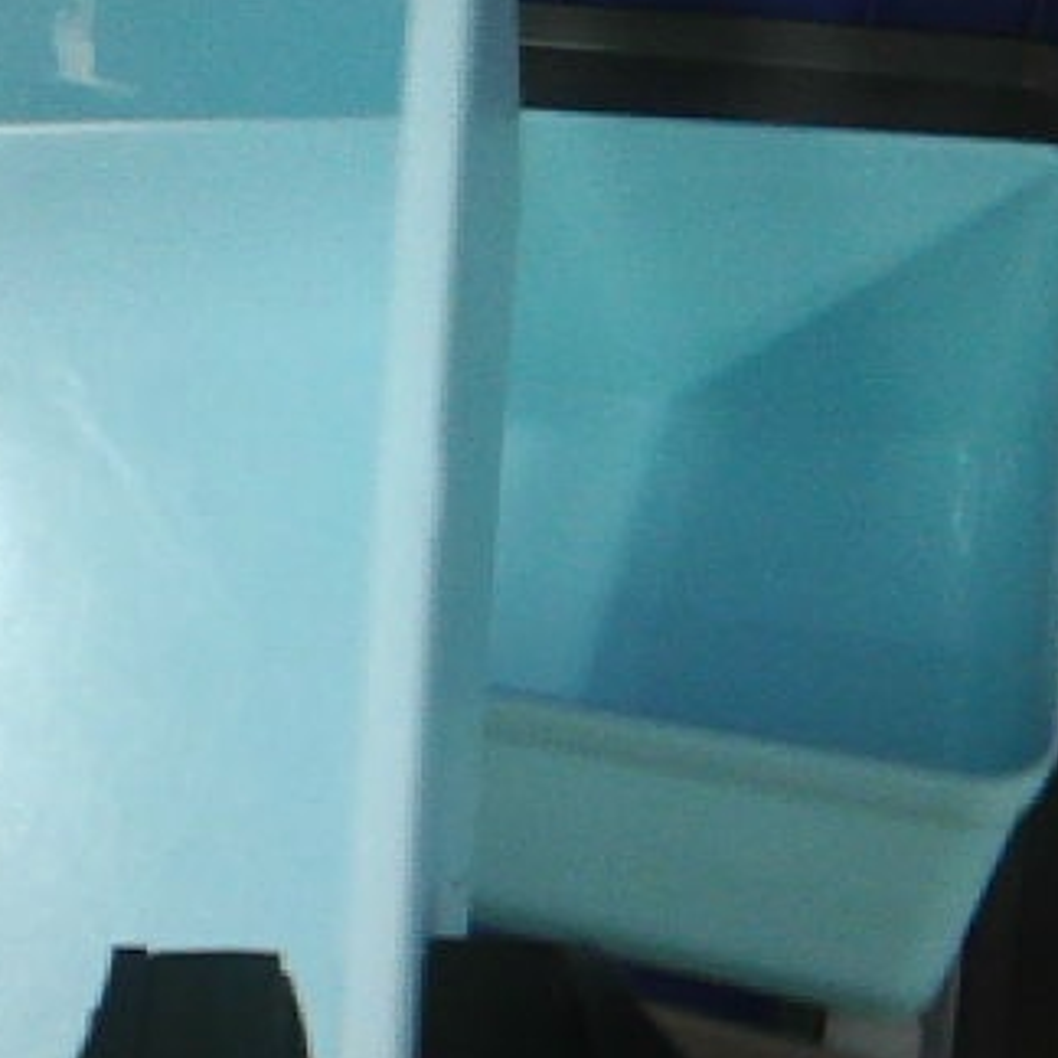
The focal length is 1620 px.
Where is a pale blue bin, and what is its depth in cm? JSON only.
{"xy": [788, 442], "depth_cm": 58.0}
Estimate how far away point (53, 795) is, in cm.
20.2
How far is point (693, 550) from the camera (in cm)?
57.0
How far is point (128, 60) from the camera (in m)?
0.22
